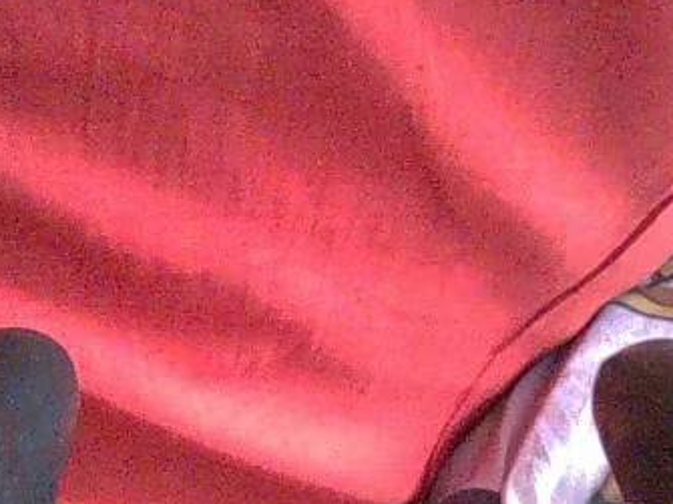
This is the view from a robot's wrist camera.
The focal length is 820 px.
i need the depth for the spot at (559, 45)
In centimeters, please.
Approximately 16.1 cm

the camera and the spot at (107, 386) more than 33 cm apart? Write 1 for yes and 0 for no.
0

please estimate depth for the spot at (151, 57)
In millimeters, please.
Approximately 124 mm

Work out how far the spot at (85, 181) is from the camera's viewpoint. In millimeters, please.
Approximately 131 mm

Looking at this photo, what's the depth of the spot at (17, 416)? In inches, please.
Approximately 3.1 in

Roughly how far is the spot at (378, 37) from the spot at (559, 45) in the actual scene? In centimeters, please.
Approximately 4.2 cm

